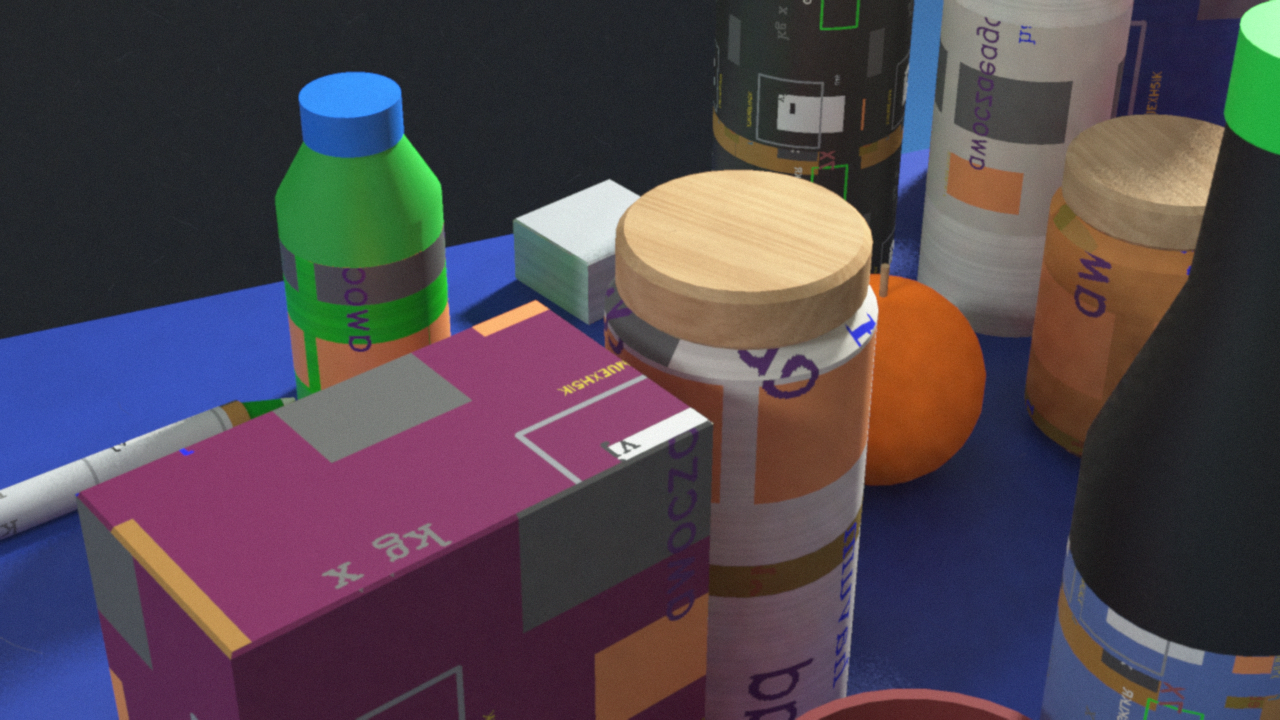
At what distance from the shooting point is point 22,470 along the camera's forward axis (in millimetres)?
619

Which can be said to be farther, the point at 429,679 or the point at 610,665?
the point at 610,665

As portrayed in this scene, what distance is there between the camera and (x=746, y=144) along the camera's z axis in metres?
0.671

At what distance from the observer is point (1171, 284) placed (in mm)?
575

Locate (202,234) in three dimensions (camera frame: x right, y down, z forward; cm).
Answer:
(-24.0, -6.9, 109.5)

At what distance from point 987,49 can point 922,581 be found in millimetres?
173

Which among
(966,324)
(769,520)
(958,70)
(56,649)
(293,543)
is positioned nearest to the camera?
(293,543)

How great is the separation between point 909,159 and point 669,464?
42.5 centimetres

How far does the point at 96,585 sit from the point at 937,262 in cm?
37.4

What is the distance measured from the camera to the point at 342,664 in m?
0.354

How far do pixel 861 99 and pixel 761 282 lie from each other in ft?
0.800

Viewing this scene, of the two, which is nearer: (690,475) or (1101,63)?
(690,475)

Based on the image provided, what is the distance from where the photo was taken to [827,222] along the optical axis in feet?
1.469

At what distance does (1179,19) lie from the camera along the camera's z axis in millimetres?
695

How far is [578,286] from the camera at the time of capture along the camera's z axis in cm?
68.3

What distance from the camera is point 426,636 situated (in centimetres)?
36.5

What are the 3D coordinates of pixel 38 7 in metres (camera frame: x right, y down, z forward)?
(-0.300, -0.176, 0.993)
